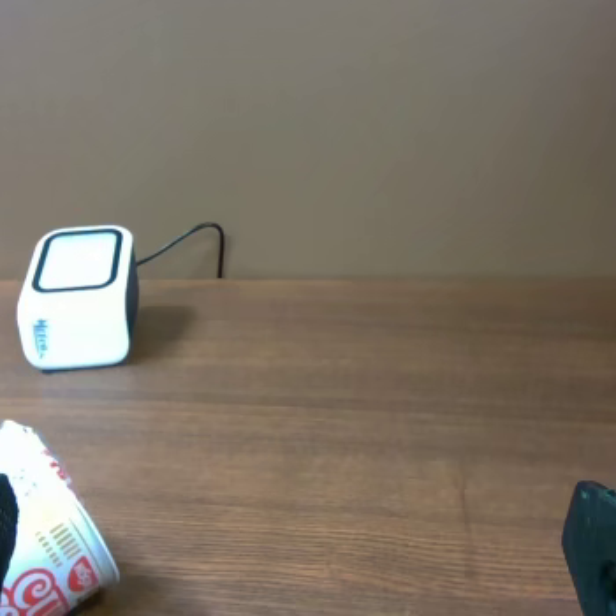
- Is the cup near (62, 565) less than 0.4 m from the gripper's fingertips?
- yes
